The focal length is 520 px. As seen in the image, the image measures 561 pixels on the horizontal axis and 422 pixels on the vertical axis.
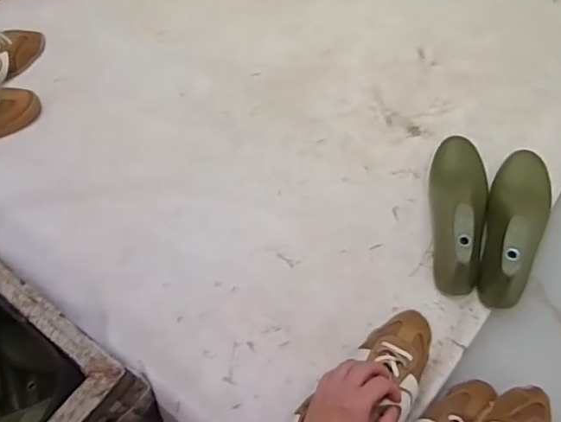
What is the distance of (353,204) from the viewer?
783 mm

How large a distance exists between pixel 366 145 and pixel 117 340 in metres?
0.47

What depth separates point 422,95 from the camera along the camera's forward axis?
0.86 metres

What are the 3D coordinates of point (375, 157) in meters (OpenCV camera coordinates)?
(0.150, -0.084, 0.822)

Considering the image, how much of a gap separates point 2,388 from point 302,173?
76.0 centimetres

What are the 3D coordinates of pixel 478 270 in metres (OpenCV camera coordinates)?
(0.259, 0.077, 0.680)

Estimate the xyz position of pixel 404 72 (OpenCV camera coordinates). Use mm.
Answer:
(208, -234, 880)

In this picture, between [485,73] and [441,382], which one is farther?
[485,73]

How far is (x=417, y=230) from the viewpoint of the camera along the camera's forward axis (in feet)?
2.44

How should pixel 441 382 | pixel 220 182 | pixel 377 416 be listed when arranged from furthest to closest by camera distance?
pixel 220 182 → pixel 441 382 → pixel 377 416

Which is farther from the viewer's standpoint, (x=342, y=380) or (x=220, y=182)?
(x=220, y=182)

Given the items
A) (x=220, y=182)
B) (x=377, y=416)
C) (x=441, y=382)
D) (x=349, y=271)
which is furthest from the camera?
(x=220, y=182)

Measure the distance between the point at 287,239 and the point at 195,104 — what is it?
311mm

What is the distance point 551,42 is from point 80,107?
0.84 metres

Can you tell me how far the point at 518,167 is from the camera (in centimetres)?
75.5

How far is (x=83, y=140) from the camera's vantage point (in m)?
0.92

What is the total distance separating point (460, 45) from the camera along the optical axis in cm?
90.6

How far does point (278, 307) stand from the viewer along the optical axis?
2.323 feet

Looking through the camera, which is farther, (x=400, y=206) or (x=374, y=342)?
(x=400, y=206)

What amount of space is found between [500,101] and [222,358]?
58.6cm

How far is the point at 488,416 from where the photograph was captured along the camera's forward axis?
0.55 meters

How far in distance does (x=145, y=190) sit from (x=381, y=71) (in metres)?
0.44

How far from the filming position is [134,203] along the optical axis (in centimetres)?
82.9
